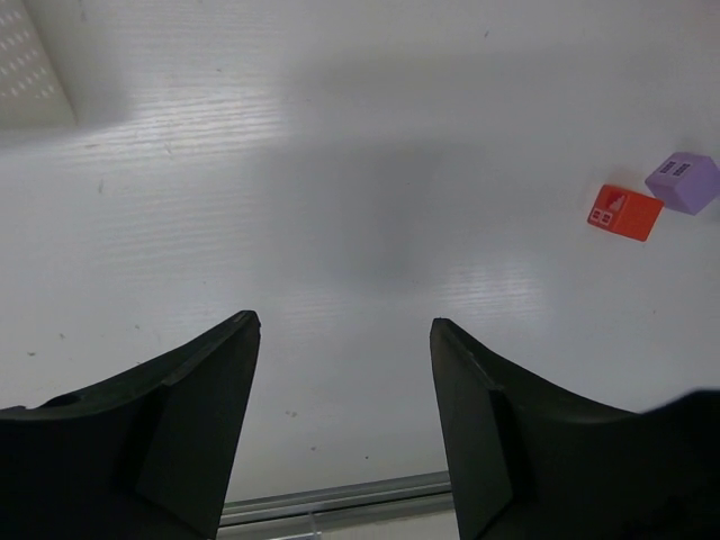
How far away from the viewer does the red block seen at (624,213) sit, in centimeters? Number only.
29.8

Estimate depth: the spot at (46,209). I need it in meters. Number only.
0.276

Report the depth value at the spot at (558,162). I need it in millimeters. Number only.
310

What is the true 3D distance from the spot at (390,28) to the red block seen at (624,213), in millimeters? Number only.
196

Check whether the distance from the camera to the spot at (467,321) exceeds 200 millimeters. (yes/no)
Yes

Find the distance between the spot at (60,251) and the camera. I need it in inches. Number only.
11.2

